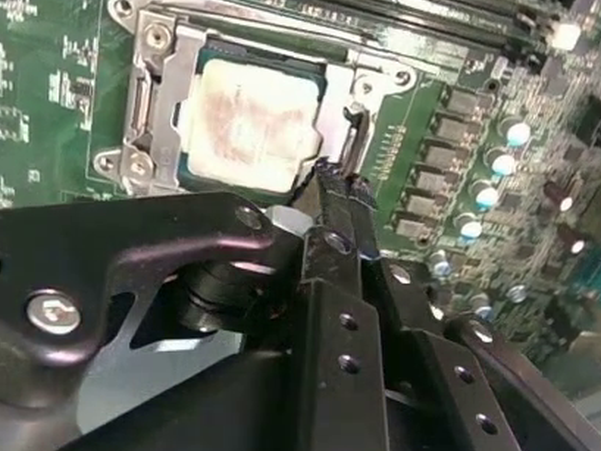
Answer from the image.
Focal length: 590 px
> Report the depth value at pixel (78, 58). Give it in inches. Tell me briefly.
Pixel (78, 58) lies at roughly 7.5 inches from the camera.
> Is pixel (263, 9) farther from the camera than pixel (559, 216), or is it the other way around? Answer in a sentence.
Depth comparison of pixel (263, 9) and pixel (559, 216): the farther is pixel (559, 216).
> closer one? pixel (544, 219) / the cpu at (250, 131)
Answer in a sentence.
Comparing pixel (544, 219) with the cpu at (250, 131), the nearer to the camera is the cpu at (250, 131).
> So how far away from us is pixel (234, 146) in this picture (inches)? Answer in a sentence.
In this image, the depth of pixel (234, 146) is roughly 7.9 inches.
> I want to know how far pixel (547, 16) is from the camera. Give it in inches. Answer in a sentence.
The estimated depth of pixel (547, 16) from the camera is 7.1 inches.
